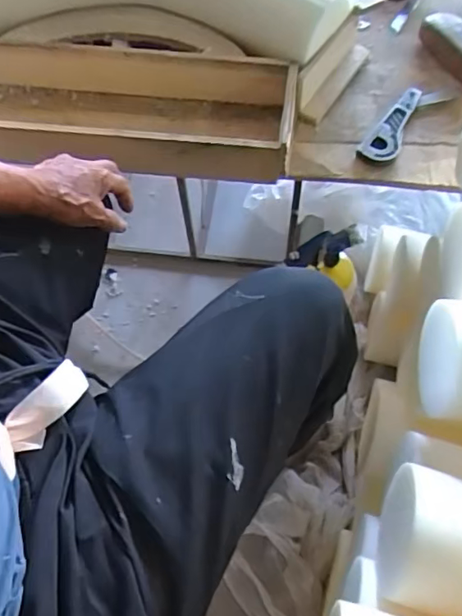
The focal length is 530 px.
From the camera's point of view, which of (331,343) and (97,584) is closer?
(97,584)

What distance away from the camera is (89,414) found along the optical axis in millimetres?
431

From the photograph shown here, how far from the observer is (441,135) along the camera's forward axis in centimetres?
80.1

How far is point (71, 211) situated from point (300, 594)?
2.125ft

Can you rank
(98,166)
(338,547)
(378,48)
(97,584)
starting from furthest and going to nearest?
(378,48) → (338,547) → (98,166) → (97,584)

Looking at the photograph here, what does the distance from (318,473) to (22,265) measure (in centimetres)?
58.3

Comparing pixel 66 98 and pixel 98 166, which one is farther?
pixel 66 98

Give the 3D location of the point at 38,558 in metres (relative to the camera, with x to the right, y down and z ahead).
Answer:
(-0.121, 0.158, 0.339)

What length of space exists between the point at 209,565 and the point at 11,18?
2.768 ft

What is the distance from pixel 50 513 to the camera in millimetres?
354

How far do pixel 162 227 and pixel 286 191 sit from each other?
0.370 metres

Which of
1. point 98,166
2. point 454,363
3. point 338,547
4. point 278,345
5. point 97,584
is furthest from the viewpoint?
point 338,547

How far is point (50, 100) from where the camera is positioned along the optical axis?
0.843 m

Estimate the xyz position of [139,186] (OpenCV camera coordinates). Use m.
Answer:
(-0.206, -0.274, 1.224)

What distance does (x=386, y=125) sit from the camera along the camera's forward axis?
77.7 cm

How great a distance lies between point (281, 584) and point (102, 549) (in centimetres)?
55.7

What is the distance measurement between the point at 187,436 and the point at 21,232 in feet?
1.026

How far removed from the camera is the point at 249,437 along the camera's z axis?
1.350ft

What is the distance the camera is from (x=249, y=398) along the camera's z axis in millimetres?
420

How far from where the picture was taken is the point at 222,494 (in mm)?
388

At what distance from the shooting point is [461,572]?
1.396 ft

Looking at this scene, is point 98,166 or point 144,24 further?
point 144,24

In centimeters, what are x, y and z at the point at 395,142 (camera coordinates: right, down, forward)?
(23.8, -23.8, 76.3)
